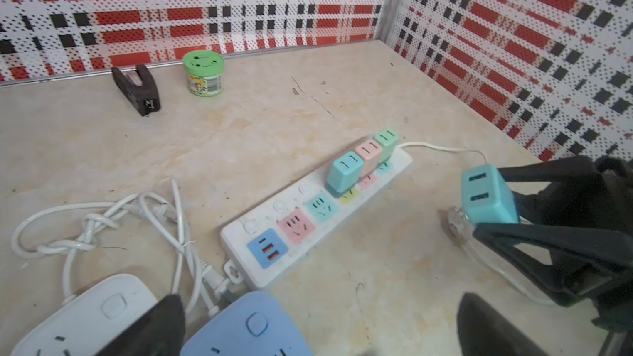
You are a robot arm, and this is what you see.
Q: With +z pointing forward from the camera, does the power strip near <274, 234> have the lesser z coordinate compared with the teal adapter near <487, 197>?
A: no
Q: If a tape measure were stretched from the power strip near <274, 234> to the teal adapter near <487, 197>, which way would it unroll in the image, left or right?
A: right
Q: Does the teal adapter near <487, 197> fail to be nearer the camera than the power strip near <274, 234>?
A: no
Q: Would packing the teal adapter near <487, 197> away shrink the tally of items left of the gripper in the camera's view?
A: no
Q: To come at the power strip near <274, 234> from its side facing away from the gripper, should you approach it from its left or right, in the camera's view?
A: left
